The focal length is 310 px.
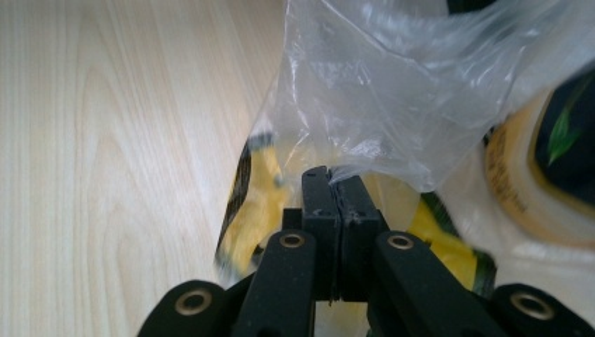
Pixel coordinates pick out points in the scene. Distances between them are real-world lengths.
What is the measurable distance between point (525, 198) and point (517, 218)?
12mm

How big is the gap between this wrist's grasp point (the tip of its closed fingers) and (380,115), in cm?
3.8

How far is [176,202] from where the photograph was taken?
0.130 meters

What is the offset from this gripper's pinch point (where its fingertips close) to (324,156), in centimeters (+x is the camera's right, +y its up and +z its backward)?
(0.2, 1.1, -0.2)

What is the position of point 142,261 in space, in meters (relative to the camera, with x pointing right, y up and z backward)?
(-0.062, -0.037, -0.122)

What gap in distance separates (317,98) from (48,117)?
5.22 inches

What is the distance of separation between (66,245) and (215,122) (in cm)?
8.0

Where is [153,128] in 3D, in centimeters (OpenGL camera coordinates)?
(-6.7, 1.9, -14.3)

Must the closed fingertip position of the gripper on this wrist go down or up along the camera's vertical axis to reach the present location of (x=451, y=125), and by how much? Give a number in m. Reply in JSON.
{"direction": "up", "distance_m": 0.023}

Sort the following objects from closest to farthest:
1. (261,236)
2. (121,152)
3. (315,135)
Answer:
1. (261,236)
2. (315,135)
3. (121,152)

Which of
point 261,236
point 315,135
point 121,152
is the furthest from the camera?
point 121,152

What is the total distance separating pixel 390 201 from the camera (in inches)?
3.94

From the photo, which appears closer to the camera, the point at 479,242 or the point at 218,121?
the point at 479,242

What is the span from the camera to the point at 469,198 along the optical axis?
124 mm

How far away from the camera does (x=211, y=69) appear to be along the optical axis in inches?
6.04

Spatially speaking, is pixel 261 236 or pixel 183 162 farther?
pixel 183 162

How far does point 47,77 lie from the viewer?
157 millimetres

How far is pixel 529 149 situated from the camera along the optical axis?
102 mm

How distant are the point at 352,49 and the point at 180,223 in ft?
0.355

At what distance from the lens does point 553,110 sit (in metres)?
0.095

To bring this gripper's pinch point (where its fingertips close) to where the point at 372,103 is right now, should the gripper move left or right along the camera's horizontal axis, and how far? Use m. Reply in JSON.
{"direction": "right", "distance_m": 0.022}

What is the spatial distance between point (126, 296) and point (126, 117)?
82 millimetres

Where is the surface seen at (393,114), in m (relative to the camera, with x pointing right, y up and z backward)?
(0.039, 0.022, -0.122)

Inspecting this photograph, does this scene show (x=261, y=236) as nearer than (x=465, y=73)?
Yes

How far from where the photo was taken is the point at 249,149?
0.426 ft

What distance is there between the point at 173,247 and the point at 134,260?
0.016 metres

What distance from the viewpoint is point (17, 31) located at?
6.68 inches
